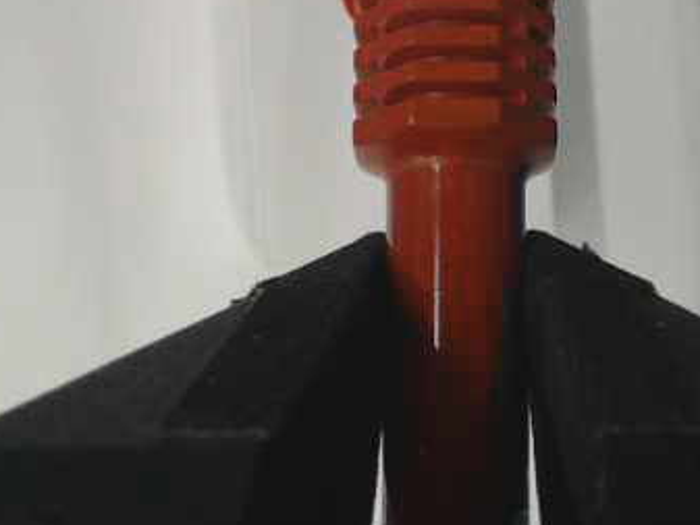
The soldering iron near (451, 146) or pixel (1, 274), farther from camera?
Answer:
Looks like pixel (1, 274).
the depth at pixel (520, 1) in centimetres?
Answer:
That's 15.2 centimetres.
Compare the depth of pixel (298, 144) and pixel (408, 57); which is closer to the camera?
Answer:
That would be pixel (408, 57).
